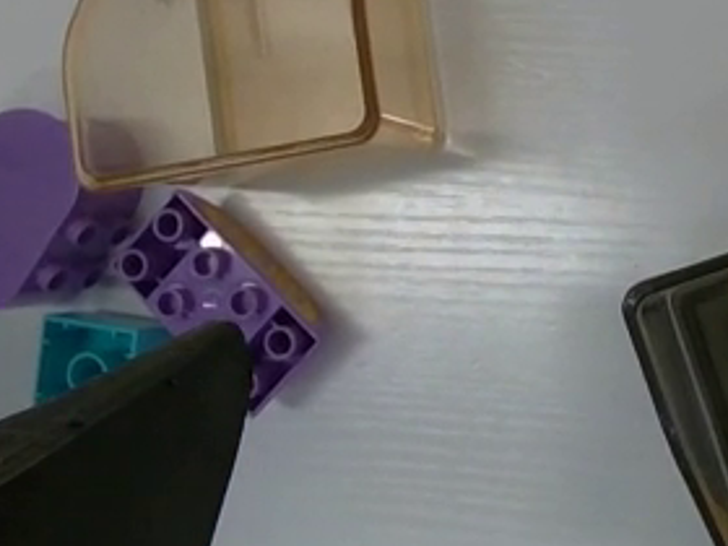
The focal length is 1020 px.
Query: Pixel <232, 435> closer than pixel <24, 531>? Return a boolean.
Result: false
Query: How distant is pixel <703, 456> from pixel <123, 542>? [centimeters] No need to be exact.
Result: 20 cm
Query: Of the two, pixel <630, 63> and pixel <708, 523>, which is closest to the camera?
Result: pixel <708, 523>
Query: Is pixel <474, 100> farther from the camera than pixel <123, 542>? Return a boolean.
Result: true
